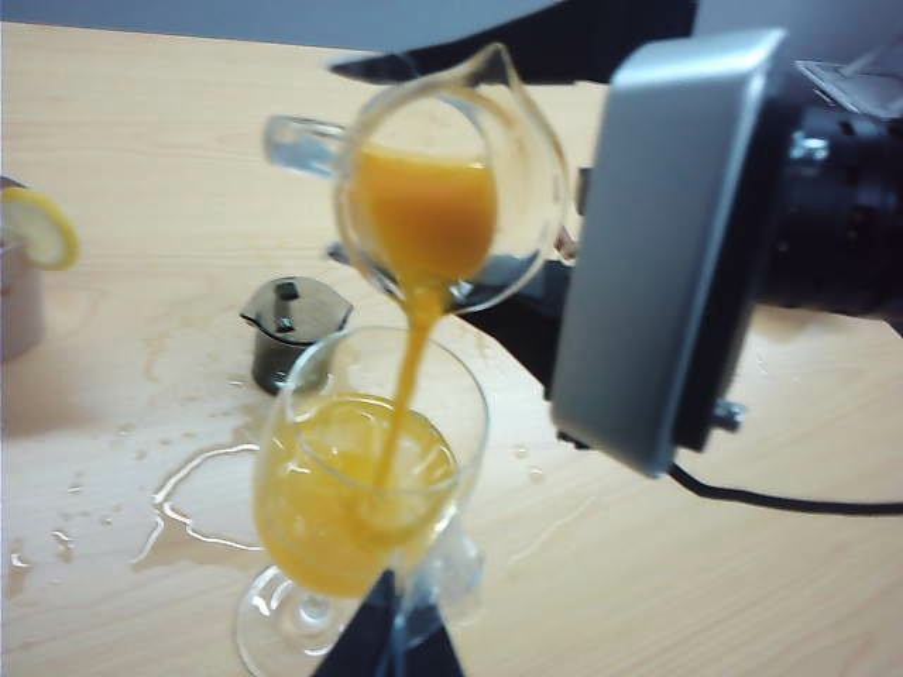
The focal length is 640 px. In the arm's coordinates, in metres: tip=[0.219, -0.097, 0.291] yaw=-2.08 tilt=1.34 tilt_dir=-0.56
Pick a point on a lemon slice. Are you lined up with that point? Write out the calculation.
Lemon slice: at (35, 226)
Where the gripper would land, going straight down: below the picture
Offset right in the picture ≈ -0.186 m
Offset up in the picture ≈ 0.233 m
Picture right, in the arm's axes = (cos(yaw), sin(yaw)) = (cos(-2.08), sin(-2.08)) = (-0.487, -0.873)
Picture up, in the arm's axes = (-sin(yaw), cos(yaw)) = (0.873, -0.487)
Move = offset right · picture right + offset up · picture up = -0.186 · (-0.487, -0.873) + 0.233 · (0.873, -0.487) = (0.294, 0.049) m
New position = tip + move = (0.219, -0.097) + (0.294, 0.049) = (0.513, -0.048) m
Length of the move = √(0.294² + 0.049²) = 0.298 m
Lined up (within 0.02 m)? 0.298 ≥ 0.02, so no
